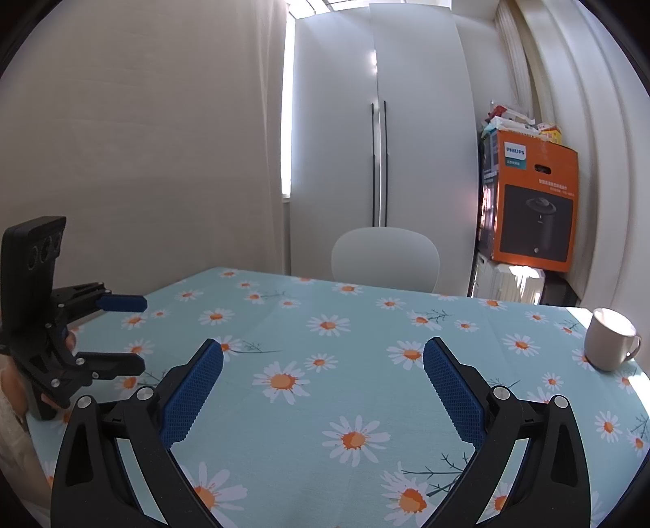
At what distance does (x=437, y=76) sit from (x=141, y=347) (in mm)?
1508

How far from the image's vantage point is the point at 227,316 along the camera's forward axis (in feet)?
1.301

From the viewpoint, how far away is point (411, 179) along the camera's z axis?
1090 millimetres

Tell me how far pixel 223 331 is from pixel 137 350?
140 millimetres

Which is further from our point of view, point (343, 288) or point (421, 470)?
point (343, 288)

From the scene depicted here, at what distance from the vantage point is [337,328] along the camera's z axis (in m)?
0.363

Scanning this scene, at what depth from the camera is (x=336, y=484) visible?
0.133m

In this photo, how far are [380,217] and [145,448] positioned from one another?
1.241 metres

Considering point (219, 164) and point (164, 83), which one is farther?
point (219, 164)

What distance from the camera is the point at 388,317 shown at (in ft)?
1.277

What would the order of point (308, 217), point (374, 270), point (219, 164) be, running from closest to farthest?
point (219, 164) < point (374, 270) < point (308, 217)

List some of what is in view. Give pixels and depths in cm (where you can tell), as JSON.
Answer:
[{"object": "mug", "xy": [609, 339]}, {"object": "cloth", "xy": [366, 325], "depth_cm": 36.8}, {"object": "white chair", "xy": [386, 258], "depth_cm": 86.9}]

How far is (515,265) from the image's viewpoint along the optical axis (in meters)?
0.786

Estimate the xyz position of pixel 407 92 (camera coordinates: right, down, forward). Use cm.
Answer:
(44.0, -89.1, 95.5)

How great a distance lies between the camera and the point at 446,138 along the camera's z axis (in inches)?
38.13

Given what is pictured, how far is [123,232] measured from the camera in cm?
40.0

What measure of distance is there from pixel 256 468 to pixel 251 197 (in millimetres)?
801

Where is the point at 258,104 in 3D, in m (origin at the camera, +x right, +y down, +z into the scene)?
(-0.232, -0.642, 0.786)
